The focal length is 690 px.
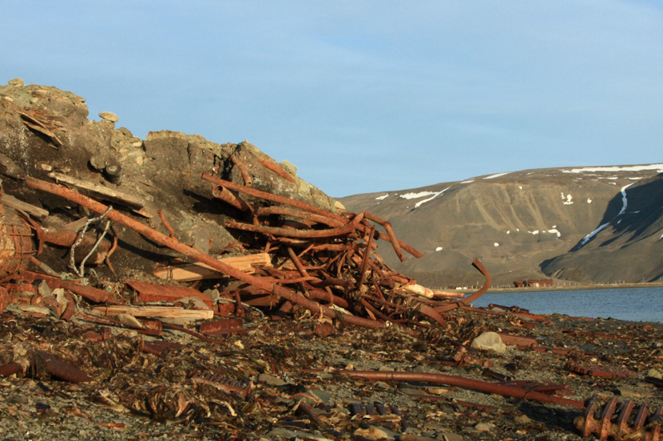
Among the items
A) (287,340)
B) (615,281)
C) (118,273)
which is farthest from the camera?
(615,281)

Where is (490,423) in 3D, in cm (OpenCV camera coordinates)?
(104, 134, 446)

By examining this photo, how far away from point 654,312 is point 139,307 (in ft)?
86.8

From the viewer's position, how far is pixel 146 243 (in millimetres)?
8486

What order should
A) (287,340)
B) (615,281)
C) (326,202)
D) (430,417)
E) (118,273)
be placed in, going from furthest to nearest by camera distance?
(615,281)
(326,202)
(118,273)
(287,340)
(430,417)

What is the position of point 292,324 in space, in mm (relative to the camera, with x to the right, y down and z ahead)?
(-422, 1139, 7524)

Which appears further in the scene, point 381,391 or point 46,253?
point 46,253

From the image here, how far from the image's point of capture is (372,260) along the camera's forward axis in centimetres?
937

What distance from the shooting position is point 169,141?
32.2ft

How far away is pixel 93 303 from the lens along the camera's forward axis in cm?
654

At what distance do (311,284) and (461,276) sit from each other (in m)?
58.8

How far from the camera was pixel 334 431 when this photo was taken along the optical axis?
390 cm

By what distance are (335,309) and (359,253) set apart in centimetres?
136

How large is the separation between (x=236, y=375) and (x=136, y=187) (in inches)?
197

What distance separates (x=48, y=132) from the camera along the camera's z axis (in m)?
8.35

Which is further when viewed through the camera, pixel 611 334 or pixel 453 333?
pixel 611 334

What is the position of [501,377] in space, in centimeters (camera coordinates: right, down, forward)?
(155, 143, 618)

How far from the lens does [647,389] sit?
619cm

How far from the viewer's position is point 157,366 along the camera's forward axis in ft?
15.3

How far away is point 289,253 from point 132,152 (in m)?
2.62

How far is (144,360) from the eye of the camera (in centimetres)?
467

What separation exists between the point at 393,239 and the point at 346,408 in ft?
17.9
